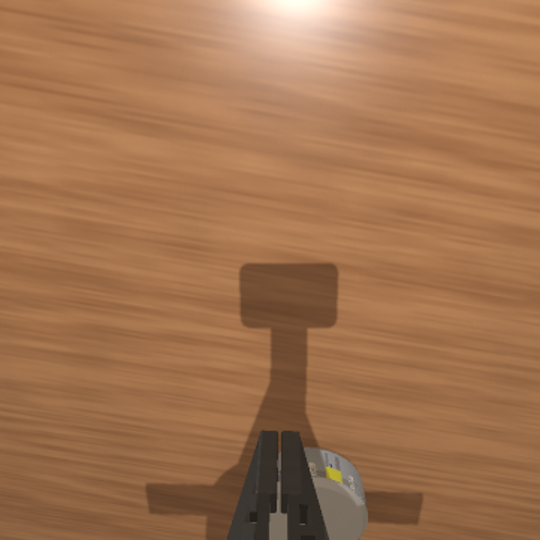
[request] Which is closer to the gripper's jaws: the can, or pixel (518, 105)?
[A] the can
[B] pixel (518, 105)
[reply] [A]
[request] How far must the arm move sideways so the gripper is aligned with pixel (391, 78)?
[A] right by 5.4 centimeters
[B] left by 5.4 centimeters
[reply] [A]
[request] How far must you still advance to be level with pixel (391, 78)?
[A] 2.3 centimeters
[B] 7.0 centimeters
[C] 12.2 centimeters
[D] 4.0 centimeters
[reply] [C]
